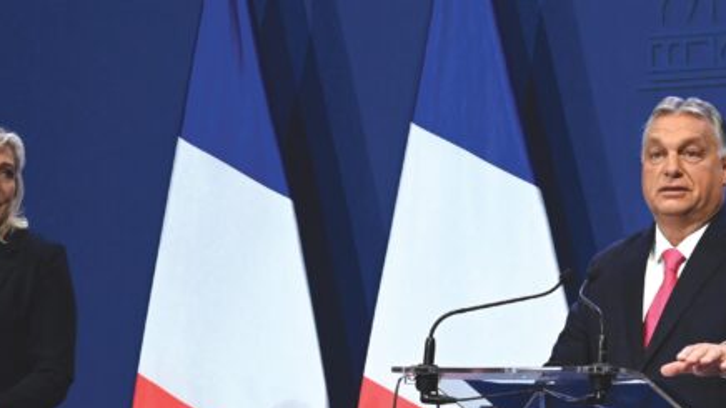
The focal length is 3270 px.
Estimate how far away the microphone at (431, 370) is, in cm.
490.2
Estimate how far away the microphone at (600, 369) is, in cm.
468.0
